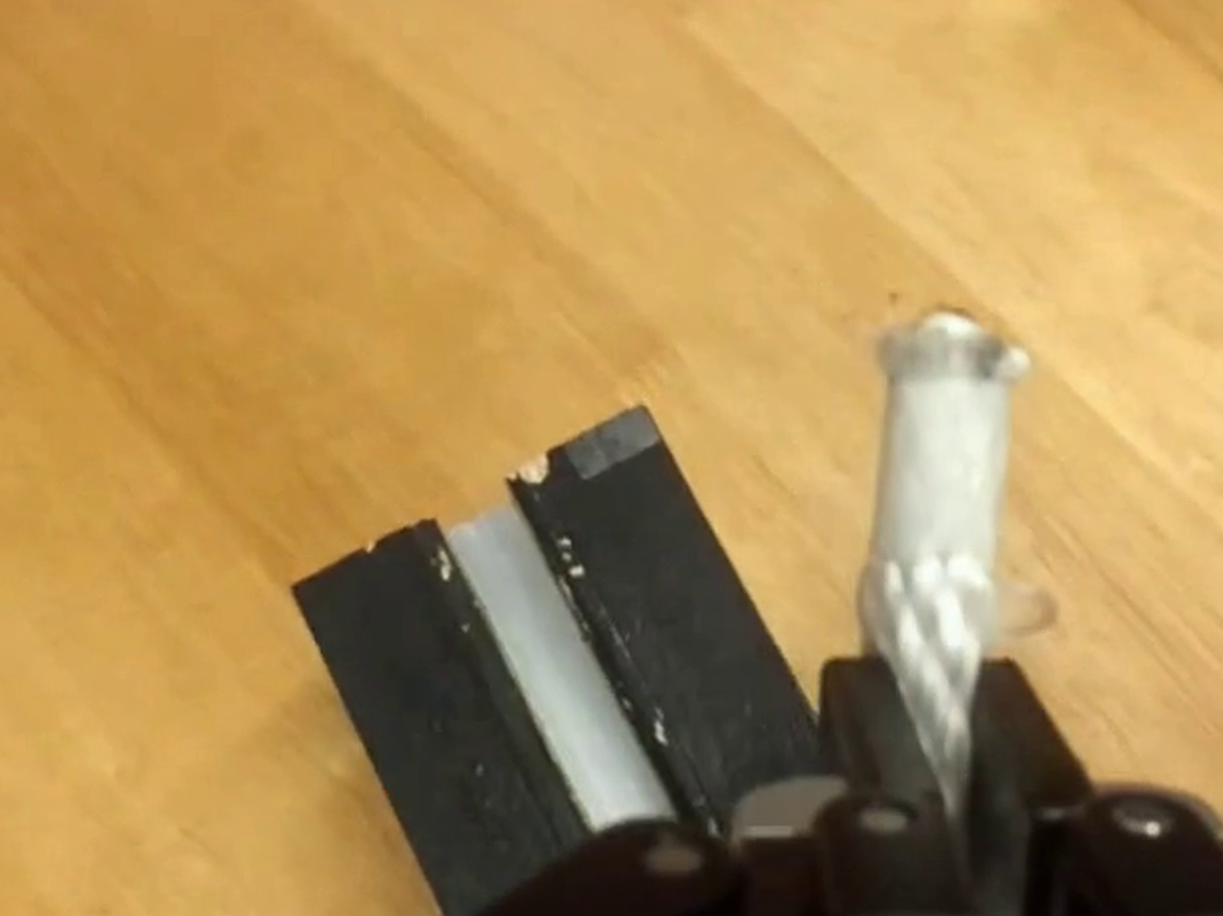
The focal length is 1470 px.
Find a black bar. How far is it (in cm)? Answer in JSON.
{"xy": [690, 626], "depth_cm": 23.9}
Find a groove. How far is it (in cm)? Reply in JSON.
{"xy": [564, 678], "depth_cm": 24.1}
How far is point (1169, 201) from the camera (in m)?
0.322
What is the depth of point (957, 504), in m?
0.168
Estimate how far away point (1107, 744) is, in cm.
29.2
